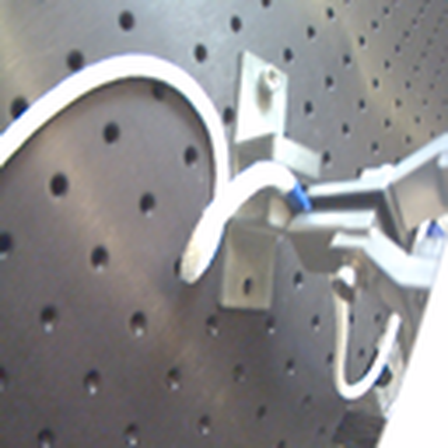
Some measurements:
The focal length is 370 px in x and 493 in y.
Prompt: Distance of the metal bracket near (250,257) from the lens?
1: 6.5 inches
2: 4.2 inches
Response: 1

